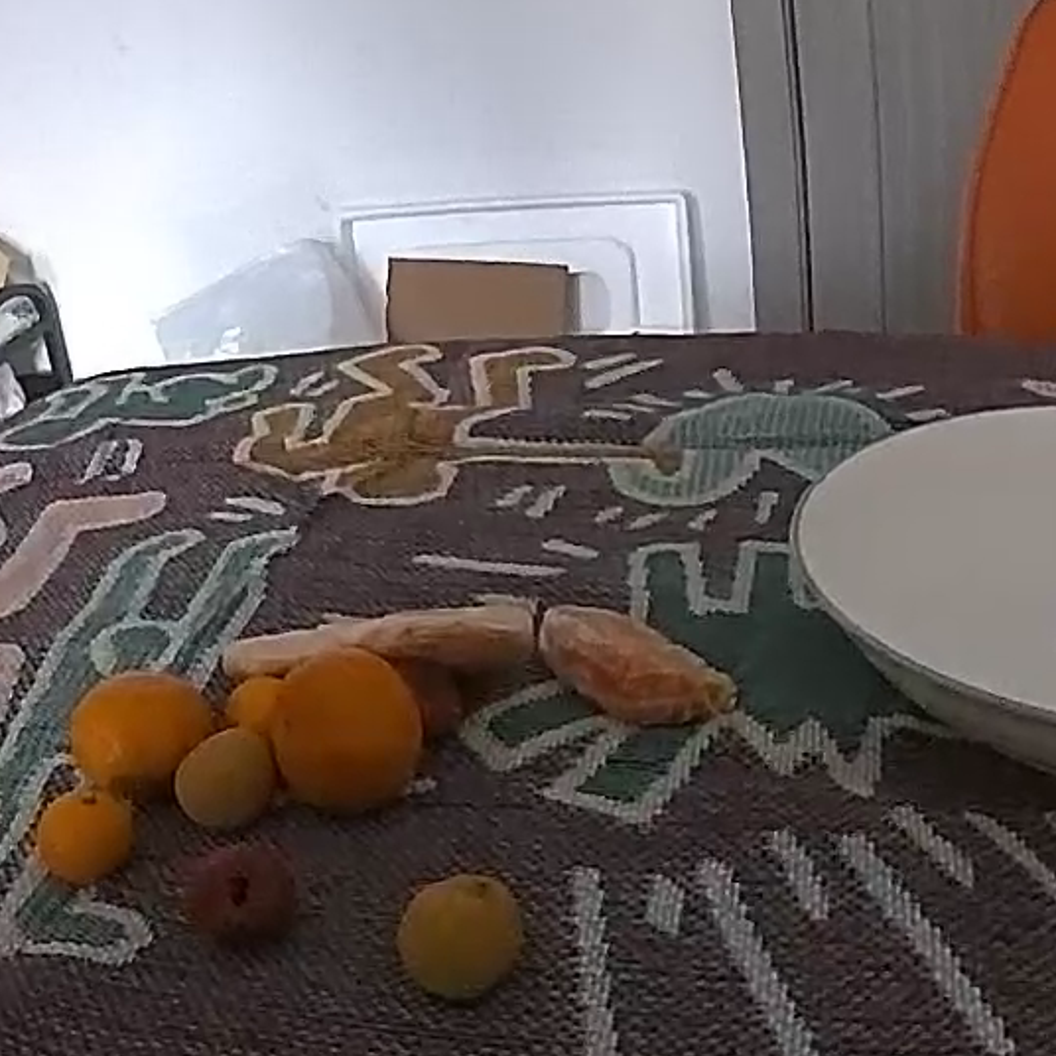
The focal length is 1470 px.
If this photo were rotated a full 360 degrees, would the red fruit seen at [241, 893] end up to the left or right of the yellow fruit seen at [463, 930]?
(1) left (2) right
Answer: (1)
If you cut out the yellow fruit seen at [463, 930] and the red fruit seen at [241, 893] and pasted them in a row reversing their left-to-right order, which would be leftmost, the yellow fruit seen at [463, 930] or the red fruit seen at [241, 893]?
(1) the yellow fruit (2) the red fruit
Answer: (1)
